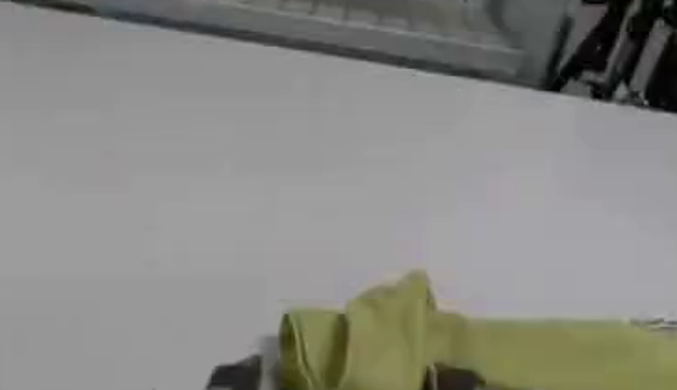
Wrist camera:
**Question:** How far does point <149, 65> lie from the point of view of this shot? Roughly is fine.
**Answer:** 44 centimeters

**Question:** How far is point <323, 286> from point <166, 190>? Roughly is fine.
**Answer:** 10 centimeters

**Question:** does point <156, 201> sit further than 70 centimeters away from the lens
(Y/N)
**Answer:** N

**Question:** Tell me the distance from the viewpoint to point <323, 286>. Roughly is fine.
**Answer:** 25 centimeters

